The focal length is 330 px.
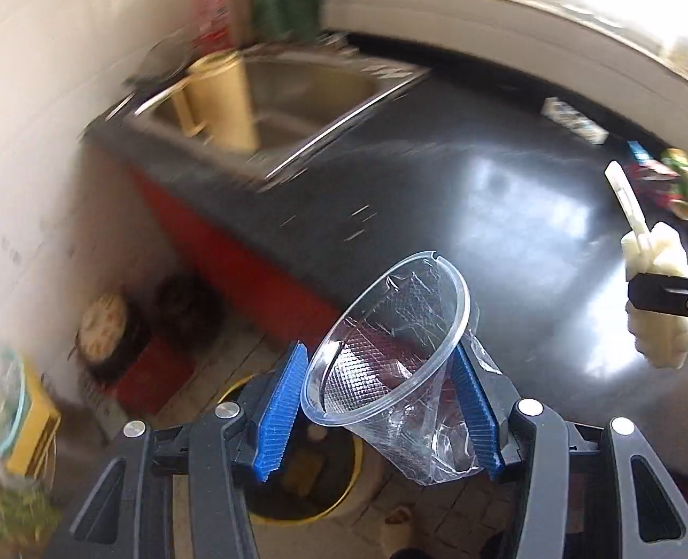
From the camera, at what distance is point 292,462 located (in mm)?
585

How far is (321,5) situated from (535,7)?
1.291ft

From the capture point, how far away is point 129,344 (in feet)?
2.489

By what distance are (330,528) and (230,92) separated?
1069 mm

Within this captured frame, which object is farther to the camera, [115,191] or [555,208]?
[115,191]

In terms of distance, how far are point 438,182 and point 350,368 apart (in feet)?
0.812

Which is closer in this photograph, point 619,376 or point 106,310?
point 619,376

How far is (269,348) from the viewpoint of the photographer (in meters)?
1.060

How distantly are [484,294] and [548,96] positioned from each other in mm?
449

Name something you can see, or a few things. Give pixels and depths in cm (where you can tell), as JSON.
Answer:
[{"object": "yellow box", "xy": [32, 420]}, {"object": "steel sink", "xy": [294, 99], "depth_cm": 63.3}, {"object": "black counter", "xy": [481, 195], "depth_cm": 31.2}, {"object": "sponge brush", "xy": [661, 338]}, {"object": "yellow mug", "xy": [219, 99], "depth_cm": 51.3}, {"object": "crumpled clear plastic cup", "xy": [395, 372]}]

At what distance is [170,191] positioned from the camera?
1.190ft

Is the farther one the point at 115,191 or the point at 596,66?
the point at 115,191

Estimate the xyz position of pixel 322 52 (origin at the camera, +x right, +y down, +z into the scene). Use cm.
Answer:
(-5.4, -45.0, 54.1)

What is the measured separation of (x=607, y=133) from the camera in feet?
1.279

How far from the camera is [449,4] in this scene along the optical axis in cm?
41.4

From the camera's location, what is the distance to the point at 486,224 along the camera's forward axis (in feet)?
0.955

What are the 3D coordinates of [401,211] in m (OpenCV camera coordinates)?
(0.055, -0.065, 0.307)

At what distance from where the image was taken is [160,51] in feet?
2.022
